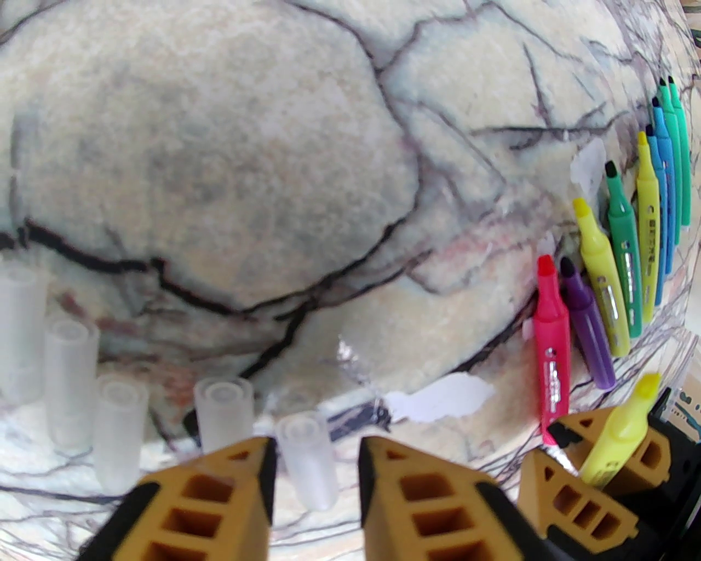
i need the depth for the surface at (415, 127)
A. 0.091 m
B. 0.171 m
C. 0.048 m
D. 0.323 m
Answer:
A. 0.091 m
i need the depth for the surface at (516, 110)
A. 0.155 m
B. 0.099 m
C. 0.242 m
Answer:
B. 0.099 m
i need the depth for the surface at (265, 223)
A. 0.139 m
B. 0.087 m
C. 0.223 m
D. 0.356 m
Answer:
B. 0.087 m
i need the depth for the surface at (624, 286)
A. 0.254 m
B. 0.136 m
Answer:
B. 0.136 m
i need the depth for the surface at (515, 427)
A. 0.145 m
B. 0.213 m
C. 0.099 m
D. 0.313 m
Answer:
A. 0.145 m
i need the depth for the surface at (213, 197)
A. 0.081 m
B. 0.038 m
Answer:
A. 0.081 m
